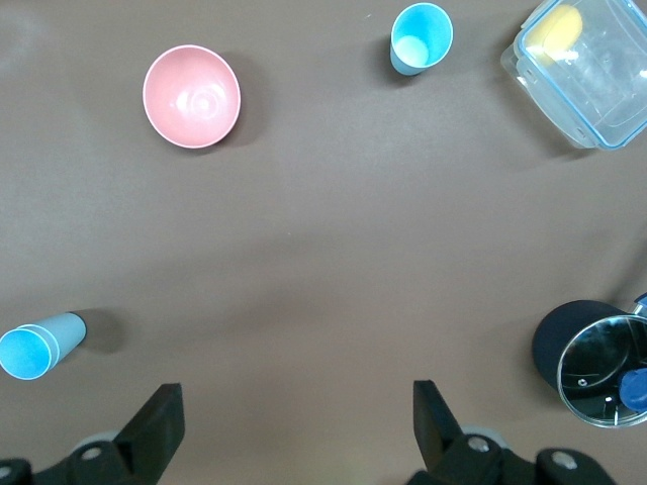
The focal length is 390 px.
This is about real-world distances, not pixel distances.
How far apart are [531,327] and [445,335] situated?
0.456 feet

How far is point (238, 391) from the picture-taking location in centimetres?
65.9

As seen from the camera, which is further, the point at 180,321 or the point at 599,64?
the point at 180,321

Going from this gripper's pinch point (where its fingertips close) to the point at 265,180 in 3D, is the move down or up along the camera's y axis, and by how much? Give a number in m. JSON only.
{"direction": "up", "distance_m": 0.157}

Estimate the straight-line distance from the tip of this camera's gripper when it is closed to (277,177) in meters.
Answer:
0.467

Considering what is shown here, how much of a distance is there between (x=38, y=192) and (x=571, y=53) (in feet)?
2.620

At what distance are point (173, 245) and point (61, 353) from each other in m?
0.224

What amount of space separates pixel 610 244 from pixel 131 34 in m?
0.789

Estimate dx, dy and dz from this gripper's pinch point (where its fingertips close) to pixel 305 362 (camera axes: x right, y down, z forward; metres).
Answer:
(-0.022, 0.136, 0.484)

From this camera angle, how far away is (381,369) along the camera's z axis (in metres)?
0.647

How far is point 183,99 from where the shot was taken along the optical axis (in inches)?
22.24

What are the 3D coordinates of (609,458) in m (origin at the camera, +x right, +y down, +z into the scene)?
(0.485, 0.367, 0.665)

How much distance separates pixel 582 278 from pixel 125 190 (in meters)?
0.731

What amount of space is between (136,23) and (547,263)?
717 millimetres

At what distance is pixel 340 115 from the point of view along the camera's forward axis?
580 millimetres

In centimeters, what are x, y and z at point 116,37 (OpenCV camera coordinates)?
(-30.6, -30.2, 56.8)

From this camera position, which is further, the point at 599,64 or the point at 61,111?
the point at 61,111

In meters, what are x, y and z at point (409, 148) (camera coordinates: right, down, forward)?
(0.126, -0.144, 0.586)

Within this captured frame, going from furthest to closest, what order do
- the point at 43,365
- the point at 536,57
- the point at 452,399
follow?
1. the point at 452,399
2. the point at 43,365
3. the point at 536,57

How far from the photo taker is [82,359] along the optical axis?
65.6cm

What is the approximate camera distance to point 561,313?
0.606m

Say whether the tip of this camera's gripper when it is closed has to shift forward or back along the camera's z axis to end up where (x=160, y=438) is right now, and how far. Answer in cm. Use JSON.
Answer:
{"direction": "back", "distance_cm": 3.6}

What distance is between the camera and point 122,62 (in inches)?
22.57

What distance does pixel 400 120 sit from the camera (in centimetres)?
57.9

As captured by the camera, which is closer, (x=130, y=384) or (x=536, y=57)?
(x=536, y=57)

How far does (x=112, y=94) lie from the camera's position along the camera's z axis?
58.1cm

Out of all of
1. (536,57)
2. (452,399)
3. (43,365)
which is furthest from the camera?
(452,399)
